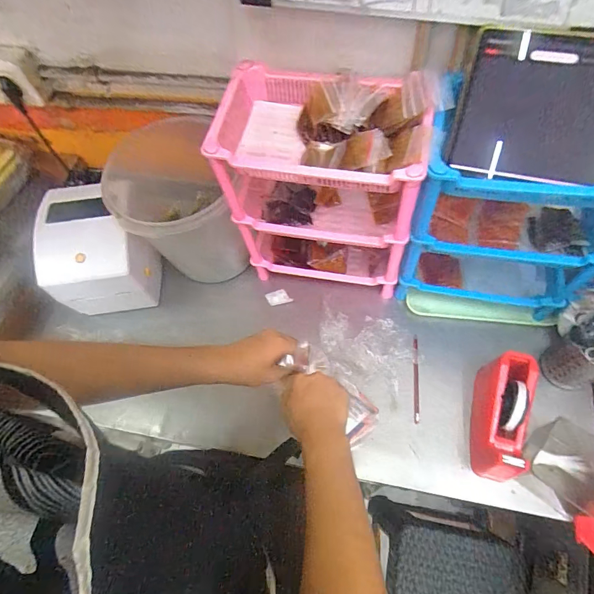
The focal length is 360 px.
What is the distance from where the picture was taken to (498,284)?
718 millimetres

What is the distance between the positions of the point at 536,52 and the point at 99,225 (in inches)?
28.37

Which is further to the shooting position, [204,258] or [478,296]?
[204,258]

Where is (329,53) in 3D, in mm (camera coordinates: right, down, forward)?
(56, -387, 622)

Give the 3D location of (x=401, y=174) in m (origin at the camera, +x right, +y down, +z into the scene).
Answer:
(0.135, -0.153, 0.468)

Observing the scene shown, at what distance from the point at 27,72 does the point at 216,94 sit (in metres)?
0.354

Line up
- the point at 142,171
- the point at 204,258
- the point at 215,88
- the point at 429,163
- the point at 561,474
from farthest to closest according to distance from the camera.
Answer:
the point at 142,171, the point at 204,258, the point at 215,88, the point at 561,474, the point at 429,163

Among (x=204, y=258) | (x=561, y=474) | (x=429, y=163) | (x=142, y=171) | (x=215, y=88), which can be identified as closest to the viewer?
(x=429, y=163)

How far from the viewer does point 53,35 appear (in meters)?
0.695

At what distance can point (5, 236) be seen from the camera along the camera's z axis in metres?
0.846

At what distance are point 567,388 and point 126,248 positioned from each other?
843mm

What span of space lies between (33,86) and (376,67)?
637mm

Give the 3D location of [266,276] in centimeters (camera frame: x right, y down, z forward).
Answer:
(-6.4, -4.0, 79.1)

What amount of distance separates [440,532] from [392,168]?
762 mm

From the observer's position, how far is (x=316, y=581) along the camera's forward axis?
0.891 ft

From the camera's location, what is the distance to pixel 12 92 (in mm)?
747

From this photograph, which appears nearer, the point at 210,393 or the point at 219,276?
the point at 210,393

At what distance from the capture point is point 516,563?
691 millimetres

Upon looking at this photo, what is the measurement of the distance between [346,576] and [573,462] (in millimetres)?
499

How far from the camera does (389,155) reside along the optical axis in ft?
1.642

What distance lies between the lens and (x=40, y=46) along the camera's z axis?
0.710 meters

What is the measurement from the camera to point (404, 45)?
0.545 metres

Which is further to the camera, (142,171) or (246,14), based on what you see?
(142,171)
